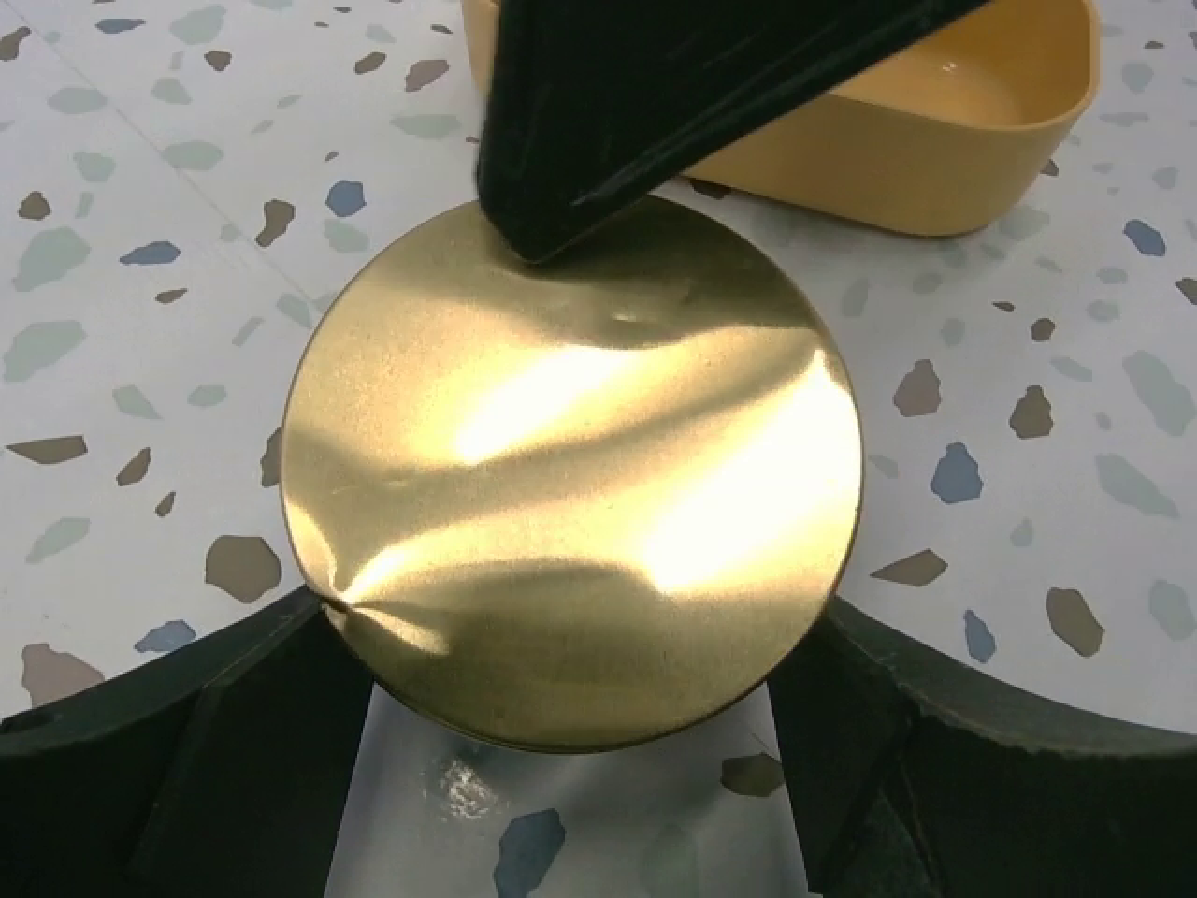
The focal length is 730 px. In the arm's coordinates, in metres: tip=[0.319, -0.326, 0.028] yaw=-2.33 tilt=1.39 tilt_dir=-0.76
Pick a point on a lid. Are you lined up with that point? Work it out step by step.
Lid: at (571, 468)
Going straight down, the gripper lands at: (570, 575)
Error right in the image ~ 0.003 m
Error up in the image ~ -0.006 m, after correcting for the viewing angle (in raw pixels, the point is above the landing spot)
Image right, in the arm's axes = (cos(yaw), sin(yaw)) = (cos(-2.33), sin(-2.33)) = (-0.688, -0.725)
Image up, in the arm's axes = (-sin(yaw), cos(yaw)) = (0.725, -0.688)
Move = error right * image right + error up * image up = 0.003 * (-0.688, -0.725) + (-0.006) * (0.725, -0.688) = (-0.006, 0.002) m
Target = tip + move = (0.319, -0.326) + (-0.006, 0.002) = (0.313, -0.324) m
Length of the move = sqrt((-0.006)**2 + 0.002**2) = 0.006 m
Lined up (within 0.02 m)? 0.006 < 0.02, so yes
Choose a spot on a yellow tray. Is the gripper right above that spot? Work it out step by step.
Yellow tray: at (936, 141)
Going straight down, the gripper lands at: (570, 575)
Error right in the image ~ 0.094 m
Error up in the image ~ 0.114 m
Image right, in the arm's axes = (cos(yaw), sin(yaw)) = (cos(-2.33), sin(-2.33)) = (-0.688, -0.725)
Image up, in the arm's axes = (-sin(yaw), cos(yaw)) = (0.725, -0.688)
Move = error right * image right + error up * image up = 0.094 * (-0.688, -0.725) + 0.114 * (0.725, -0.688) = (0.018, -0.147) m
Target = tip + move = (0.319, -0.326) + (0.018, -0.147) = (0.337, -0.473) m
Length of the move = sqrt(0.018**2 + (-0.147)**2) = 0.148 m
Lined up (within 0.02 m)? 0.148 >= 0.02, so no
